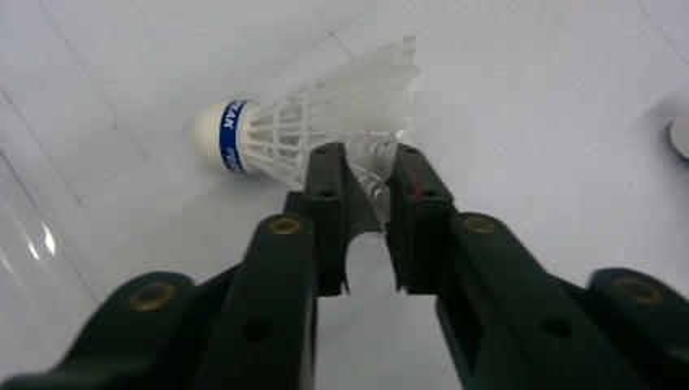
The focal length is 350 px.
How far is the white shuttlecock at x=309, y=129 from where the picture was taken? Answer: 107 mm
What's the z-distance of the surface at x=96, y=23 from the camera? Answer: 142 mm
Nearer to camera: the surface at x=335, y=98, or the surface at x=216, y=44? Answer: the surface at x=335, y=98
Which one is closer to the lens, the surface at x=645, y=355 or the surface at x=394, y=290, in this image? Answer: the surface at x=645, y=355
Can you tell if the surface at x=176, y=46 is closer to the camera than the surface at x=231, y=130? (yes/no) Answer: no
